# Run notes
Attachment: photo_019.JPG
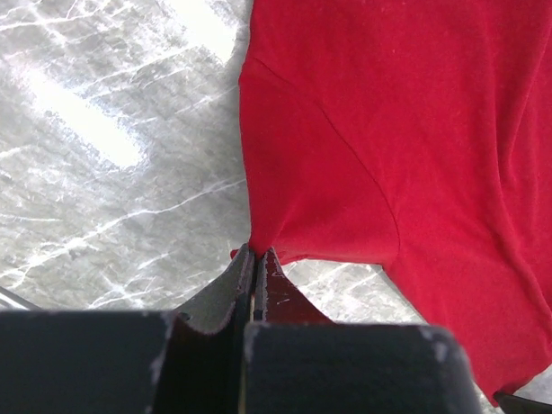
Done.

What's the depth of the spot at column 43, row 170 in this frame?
25 cm
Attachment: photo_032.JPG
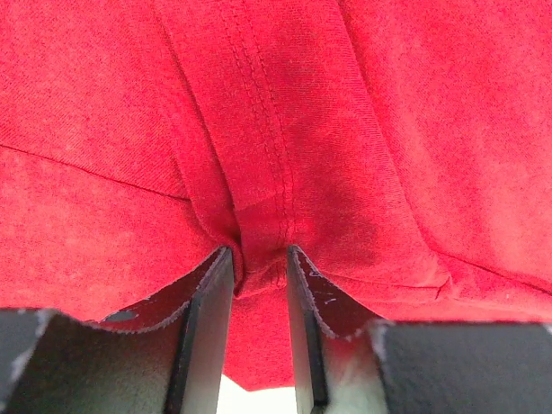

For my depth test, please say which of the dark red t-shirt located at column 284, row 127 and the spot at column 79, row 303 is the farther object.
the spot at column 79, row 303
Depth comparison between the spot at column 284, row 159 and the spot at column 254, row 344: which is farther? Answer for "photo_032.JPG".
the spot at column 254, row 344
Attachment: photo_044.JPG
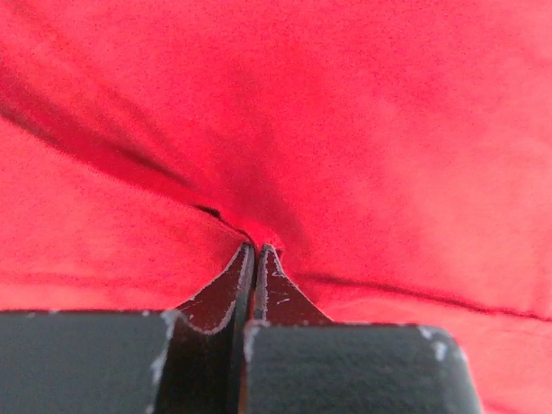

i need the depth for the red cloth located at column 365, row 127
18 cm
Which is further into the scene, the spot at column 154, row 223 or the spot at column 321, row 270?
the spot at column 321, row 270
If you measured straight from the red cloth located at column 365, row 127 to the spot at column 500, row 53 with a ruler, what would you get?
8 cm
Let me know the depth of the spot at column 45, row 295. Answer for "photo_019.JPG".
28 cm
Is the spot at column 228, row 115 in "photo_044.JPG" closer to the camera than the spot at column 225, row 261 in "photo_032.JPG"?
no
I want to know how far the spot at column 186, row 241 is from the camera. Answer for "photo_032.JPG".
15 cm
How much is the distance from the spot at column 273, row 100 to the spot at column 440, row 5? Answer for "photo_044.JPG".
9 cm
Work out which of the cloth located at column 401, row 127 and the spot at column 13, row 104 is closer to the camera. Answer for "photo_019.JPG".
the spot at column 13, row 104
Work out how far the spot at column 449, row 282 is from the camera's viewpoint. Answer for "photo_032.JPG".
18 cm
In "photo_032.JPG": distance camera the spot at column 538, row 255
18 cm
